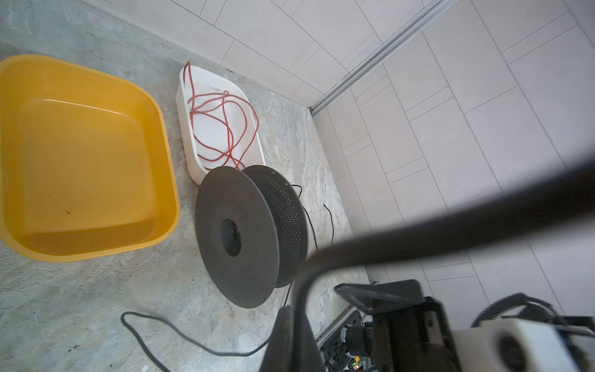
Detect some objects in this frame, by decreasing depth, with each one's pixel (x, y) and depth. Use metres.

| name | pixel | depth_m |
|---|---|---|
| red cable | [232, 144] | 0.504 |
| white plastic tray | [210, 132] | 0.477 |
| yellow plastic tub | [86, 170] | 0.297 |

